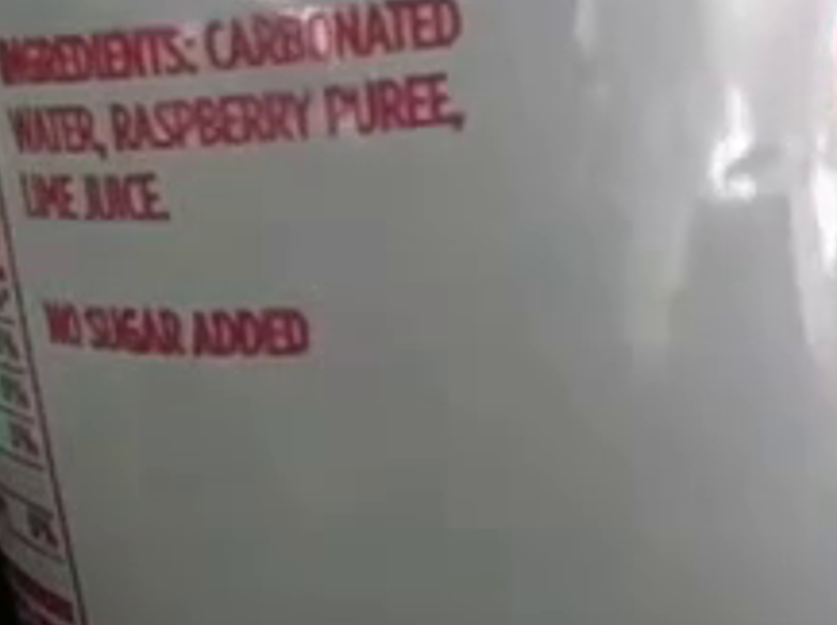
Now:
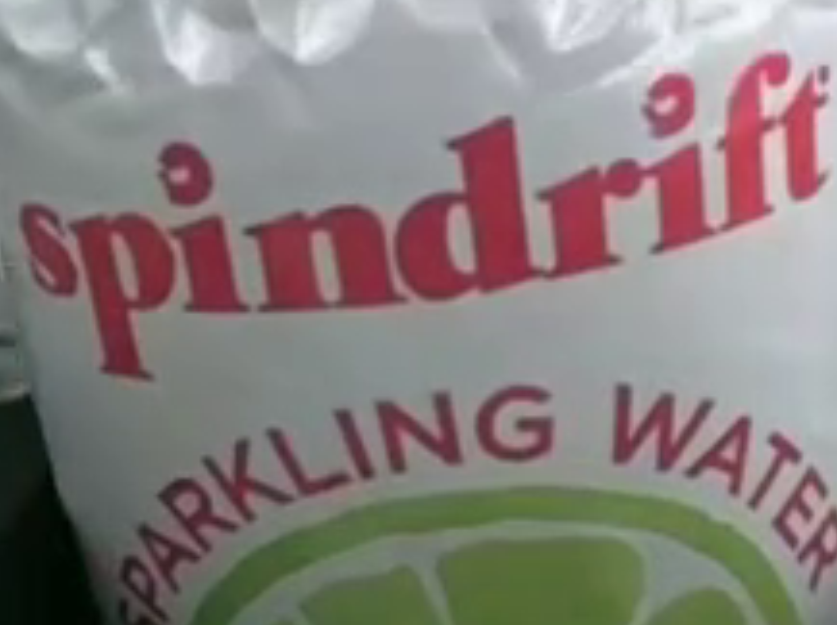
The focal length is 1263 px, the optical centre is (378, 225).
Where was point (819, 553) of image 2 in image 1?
moved
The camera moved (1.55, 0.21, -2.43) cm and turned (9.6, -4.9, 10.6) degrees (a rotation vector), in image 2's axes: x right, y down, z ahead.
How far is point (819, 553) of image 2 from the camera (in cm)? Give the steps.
In image 1: it moved, so can't triangulate
Depth ≈ 8.0 cm
